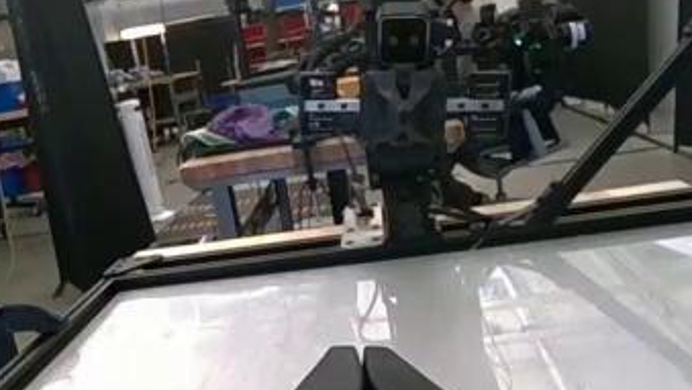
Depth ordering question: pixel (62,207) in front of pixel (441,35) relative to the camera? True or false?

false

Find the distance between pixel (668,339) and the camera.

49.8 centimetres

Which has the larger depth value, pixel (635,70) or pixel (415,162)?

pixel (635,70)

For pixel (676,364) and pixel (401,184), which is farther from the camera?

pixel (401,184)

